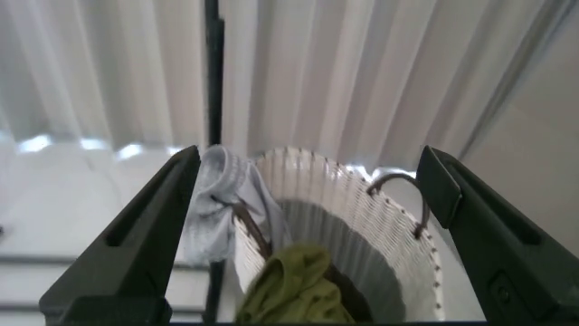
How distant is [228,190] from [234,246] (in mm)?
113

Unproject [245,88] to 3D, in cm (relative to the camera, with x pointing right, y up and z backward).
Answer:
(-16.4, 30.1, -117.8)

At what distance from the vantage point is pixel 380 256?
664 mm

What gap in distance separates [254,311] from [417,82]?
1122mm

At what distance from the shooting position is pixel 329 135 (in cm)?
136.0

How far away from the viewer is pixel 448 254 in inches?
42.95

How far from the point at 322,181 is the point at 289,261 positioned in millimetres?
412

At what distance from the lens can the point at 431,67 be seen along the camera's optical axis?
1.16 metres

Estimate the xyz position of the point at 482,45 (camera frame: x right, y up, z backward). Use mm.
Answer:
(755, 451, -1107)

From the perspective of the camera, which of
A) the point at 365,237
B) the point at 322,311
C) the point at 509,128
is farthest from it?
the point at 509,128

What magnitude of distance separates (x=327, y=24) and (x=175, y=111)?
748mm

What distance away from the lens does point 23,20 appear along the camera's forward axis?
3.581 feet

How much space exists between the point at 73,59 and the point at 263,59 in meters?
0.78

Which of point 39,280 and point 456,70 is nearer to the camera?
point 39,280

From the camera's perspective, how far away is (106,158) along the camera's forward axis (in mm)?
1283

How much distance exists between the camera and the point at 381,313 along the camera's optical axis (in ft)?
2.11

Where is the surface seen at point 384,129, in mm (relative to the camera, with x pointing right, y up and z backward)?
(437, 149, -1308)

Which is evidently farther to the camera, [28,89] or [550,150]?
[28,89]

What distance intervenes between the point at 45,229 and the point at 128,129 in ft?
1.79

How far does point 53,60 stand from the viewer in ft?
3.86

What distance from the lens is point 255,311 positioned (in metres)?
0.38

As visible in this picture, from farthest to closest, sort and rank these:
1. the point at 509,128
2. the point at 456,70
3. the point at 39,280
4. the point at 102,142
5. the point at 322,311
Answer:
the point at 102,142 → the point at 456,70 → the point at 509,128 → the point at 39,280 → the point at 322,311

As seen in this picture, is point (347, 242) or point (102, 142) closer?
point (347, 242)
